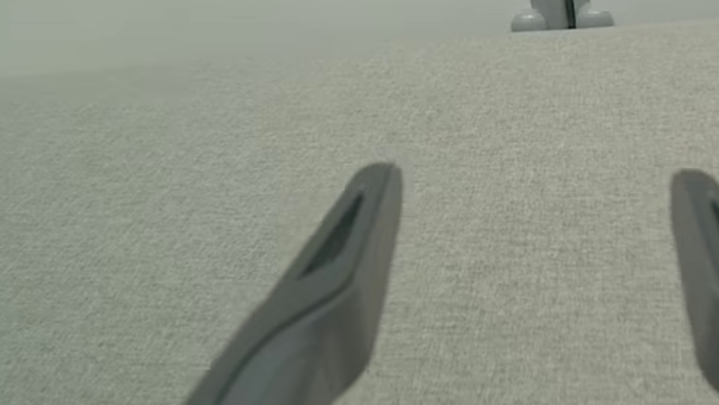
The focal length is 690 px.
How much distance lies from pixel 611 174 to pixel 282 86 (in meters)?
0.24

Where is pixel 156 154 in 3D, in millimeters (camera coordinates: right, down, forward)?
(-107, -28, 414)

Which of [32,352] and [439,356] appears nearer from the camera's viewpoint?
[439,356]

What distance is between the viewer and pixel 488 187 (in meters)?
0.30

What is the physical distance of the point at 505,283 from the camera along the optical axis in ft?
0.83

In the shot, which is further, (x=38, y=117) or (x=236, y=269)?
(x=38, y=117)

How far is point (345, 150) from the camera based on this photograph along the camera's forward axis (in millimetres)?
360

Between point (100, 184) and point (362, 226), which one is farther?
point (100, 184)

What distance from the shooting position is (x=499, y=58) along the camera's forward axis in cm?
41.0

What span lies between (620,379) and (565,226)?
0.07m

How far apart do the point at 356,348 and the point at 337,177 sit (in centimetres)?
25.4

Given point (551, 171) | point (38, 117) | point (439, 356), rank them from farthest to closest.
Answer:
point (38, 117)
point (551, 171)
point (439, 356)

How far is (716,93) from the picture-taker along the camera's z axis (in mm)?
312

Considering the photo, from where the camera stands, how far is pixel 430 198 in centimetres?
30.7

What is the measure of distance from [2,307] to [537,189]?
0.23 meters

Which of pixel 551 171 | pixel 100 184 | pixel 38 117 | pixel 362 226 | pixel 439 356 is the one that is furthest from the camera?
pixel 38 117

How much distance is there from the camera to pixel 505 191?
29.5 cm

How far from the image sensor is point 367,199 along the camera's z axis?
10.1 centimetres

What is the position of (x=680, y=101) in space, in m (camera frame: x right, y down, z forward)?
(0.156, -0.050, 0.313)

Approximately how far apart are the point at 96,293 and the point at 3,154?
0.19m

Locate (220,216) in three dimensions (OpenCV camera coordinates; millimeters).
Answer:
(-61, 5, 344)

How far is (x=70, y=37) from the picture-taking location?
96.3cm
